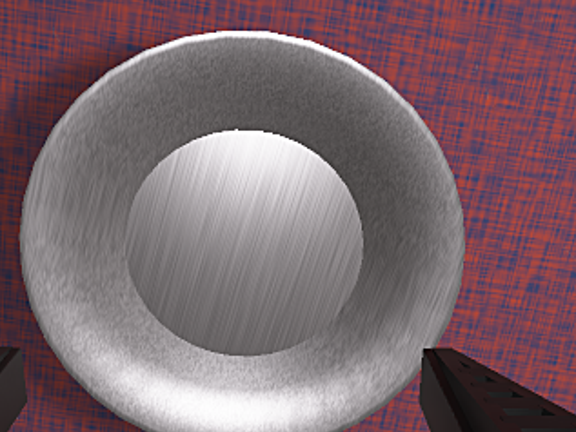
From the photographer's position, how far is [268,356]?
0.295 metres

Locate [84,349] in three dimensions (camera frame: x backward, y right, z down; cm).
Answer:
(-27.7, -9.1, 6.0)

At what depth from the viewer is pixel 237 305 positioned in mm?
288

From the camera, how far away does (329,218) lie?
0.278m

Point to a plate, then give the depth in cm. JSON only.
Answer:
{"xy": [242, 242], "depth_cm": 28.0}

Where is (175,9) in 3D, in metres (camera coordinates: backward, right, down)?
(-0.256, -0.047, -0.086)

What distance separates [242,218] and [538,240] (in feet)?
0.446

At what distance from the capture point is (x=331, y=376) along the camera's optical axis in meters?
0.290

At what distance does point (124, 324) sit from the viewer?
283 mm

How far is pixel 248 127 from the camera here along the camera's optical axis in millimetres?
265

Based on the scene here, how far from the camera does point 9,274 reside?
28.4cm

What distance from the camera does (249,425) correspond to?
0.290 meters

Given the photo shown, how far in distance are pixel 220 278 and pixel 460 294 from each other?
11.2 centimetres
